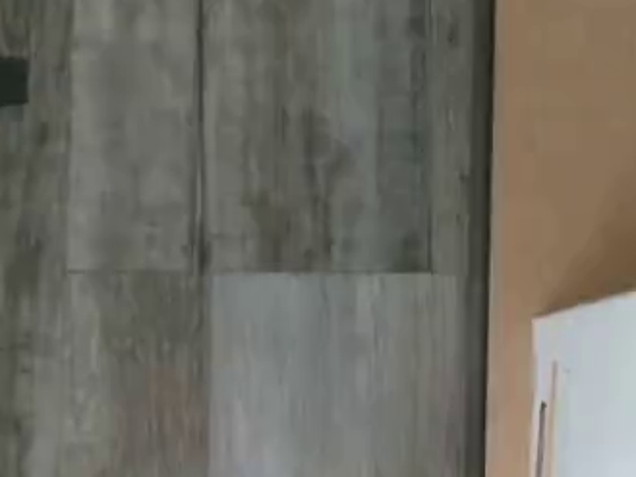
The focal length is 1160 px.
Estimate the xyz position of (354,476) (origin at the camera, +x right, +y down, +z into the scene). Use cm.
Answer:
(1.3, 8.8, 42.8)

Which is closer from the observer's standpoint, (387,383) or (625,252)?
(625,252)

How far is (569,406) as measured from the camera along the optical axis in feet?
0.875

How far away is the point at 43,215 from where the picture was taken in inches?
17.51

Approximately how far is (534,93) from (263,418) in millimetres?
157

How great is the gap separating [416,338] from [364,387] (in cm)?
2.6

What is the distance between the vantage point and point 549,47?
1.204 ft

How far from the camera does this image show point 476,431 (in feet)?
1.404

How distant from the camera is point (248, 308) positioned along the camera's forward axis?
43.7cm

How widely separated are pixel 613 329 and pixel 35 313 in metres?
0.275

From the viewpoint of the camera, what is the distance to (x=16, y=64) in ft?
1.483

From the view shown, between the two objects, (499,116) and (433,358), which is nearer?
(499,116)

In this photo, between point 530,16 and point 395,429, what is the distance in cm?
15.9

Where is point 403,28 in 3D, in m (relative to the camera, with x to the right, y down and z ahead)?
(0.032, -0.080, 0.445)

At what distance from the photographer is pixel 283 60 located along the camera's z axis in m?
0.446

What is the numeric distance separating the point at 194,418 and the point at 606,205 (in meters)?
0.172

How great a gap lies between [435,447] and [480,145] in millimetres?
115

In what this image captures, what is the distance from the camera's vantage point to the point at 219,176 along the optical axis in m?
0.443

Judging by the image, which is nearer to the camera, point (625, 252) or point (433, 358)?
point (625, 252)

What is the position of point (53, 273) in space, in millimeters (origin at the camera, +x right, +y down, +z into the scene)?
(-97, 13, 442)

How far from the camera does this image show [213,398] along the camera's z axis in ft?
1.423
